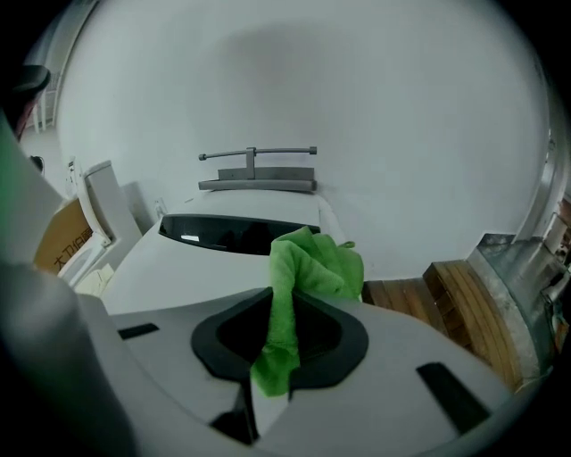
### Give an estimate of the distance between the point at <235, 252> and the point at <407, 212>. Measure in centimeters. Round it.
47 centimeters

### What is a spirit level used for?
A spirit level is used to check whether a surface is perfectly horizontal or vertical.

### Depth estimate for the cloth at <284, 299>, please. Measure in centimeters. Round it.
9 centimeters

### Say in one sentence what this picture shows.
The picture shows a gripper with dark jaws holding a green cloth near a white object with a dark glossy panel, against a pale wall.

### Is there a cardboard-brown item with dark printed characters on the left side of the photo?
Yes, a brown item with dark printed characters is partly visible on the left.

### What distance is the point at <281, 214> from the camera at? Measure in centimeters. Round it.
20 centimeters

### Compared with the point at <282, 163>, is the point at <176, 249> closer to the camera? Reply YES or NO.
YES

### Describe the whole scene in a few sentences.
A wide-angle camera looks out over a gripper holding a bright green cloth in front of a plain pale wall. Behind the cloth is a white, smooth-surfaced object with a dark glossy panel, and a grey bar-like fixture sits above it. Wooden slatted steps or boxes are on the right, and a brown item with printed characters is on the left beside white furniture or equipment.

